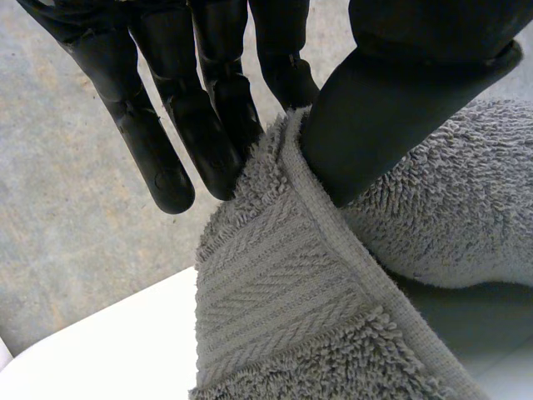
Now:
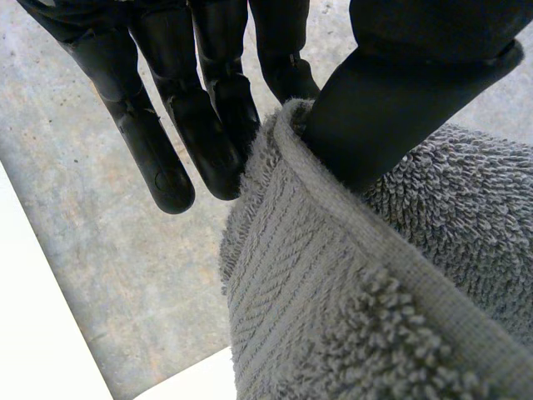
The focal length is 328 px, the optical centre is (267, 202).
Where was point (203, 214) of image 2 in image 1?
[112, 156]
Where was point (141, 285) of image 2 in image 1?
[38, 228]
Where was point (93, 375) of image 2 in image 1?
out of view
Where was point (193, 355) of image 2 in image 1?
[100, 301]
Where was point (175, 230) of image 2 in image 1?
[78, 170]
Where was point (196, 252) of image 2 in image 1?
[104, 195]
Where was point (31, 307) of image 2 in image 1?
out of view
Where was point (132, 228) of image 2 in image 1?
[26, 166]
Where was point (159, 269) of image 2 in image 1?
[60, 212]
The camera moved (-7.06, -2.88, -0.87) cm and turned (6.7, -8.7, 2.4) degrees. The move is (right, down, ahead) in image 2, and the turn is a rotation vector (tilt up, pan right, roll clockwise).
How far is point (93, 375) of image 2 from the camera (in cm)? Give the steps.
Match in image 1: out of view, so can't triangulate
Depth by eye: about 59.8 cm
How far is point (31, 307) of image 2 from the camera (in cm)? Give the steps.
Match in image 1: out of view, so can't triangulate
Depth by eye: about 55.3 cm
